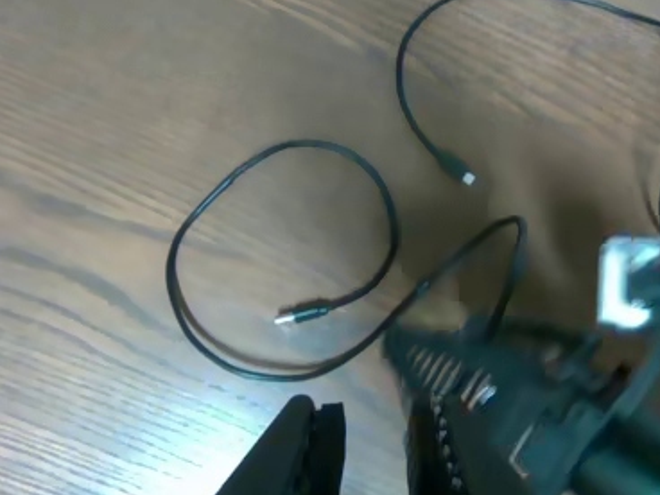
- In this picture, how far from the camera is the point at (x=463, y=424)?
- Around 8.1 cm.
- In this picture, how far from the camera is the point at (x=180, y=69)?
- Around 43.5 cm.
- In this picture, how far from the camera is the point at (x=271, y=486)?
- Around 6.7 cm.
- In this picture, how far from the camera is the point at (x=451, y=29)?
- Around 45.0 cm.
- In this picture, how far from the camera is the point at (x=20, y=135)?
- Around 42.1 cm.
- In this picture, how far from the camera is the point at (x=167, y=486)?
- Around 38.1 cm.
